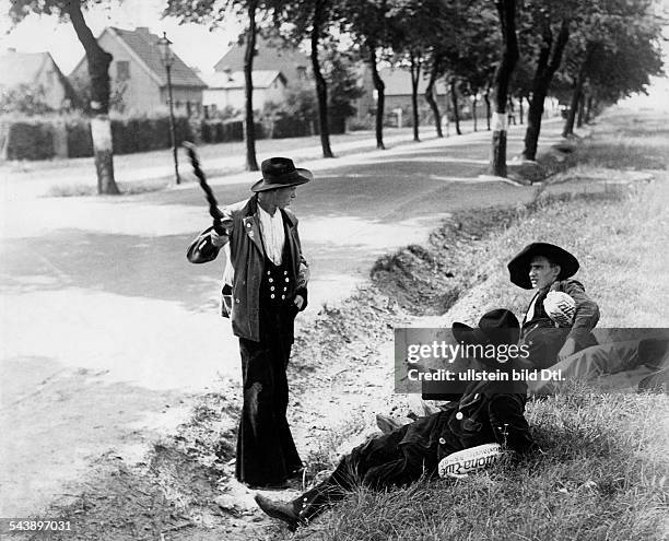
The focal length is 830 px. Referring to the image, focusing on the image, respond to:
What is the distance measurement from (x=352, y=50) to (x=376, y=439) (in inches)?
168

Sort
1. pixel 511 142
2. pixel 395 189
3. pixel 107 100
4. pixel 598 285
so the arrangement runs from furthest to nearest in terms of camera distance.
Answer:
pixel 511 142 > pixel 395 189 > pixel 107 100 > pixel 598 285

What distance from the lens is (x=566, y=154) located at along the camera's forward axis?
821 inches

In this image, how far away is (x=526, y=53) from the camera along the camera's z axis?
2103 cm

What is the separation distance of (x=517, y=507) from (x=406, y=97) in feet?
52.1

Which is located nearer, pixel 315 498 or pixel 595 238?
pixel 315 498

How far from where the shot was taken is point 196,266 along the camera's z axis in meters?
7.27

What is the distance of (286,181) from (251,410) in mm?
1123

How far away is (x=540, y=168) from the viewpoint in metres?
16.3

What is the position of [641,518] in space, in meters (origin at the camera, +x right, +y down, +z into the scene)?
(1.12, 0.91, 3.03)

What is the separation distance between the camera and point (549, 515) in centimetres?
302

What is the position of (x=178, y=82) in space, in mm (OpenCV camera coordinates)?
(-1060, -1280, 5637)

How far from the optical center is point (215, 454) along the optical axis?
4.35 metres

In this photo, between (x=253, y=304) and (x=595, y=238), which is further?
(x=595, y=238)

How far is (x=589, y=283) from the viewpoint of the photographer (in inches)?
217

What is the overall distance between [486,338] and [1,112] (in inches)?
131

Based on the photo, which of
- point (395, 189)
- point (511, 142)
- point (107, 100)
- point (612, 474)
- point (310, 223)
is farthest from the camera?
point (511, 142)

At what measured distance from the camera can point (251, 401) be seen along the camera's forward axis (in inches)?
156

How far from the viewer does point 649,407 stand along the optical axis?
3.81 m

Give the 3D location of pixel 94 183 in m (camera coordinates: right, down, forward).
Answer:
(-1.94, -0.71, 6.68)

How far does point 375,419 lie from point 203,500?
104 centimetres

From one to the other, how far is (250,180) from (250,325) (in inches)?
60.5

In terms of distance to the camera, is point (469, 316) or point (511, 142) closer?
point (469, 316)
